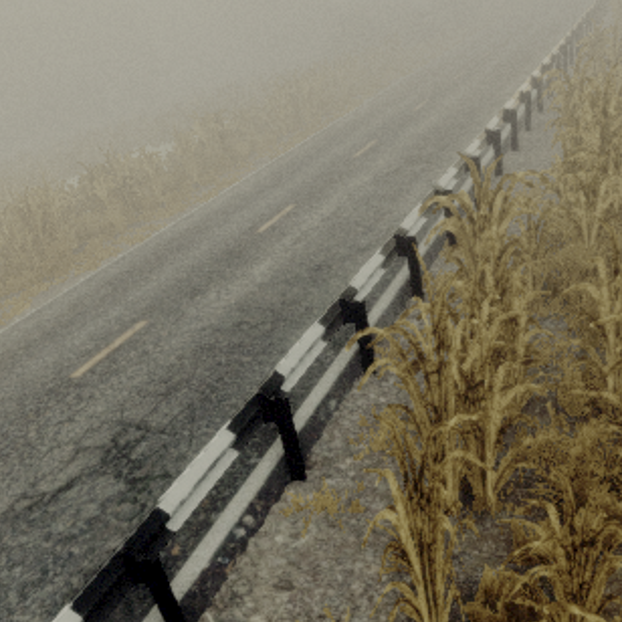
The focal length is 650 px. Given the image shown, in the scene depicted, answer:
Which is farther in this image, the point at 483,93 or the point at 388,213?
the point at 483,93

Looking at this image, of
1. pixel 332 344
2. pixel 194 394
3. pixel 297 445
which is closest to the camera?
pixel 297 445

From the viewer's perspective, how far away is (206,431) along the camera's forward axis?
6604 millimetres

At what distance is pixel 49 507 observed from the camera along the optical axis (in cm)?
574

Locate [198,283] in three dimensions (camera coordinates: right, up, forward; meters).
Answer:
(-1.95, 0.42, 11.13)

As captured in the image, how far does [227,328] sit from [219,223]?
255 inches

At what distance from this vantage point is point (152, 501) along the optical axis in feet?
18.4

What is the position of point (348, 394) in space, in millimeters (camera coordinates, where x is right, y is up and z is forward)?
(387, -944, 7097)

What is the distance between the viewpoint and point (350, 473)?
5823 mm

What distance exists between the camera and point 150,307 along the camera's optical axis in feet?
34.5

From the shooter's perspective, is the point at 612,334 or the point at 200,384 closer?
the point at 612,334

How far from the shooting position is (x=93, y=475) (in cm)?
614

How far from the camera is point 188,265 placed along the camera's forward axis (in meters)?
12.3

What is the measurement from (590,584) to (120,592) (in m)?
2.78

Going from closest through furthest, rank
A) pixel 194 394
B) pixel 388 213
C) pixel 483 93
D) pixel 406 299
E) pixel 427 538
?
pixel 427 538, pixel 194 394, pixel 406 299, pixel 388 213, pixel 483 93

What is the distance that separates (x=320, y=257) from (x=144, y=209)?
10.1 metres

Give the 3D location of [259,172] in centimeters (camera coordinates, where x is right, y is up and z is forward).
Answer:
(-165, 398, 2026)

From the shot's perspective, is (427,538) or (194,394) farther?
(194,394)

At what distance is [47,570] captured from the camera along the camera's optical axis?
16.2 feet

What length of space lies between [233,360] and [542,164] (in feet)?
29.5
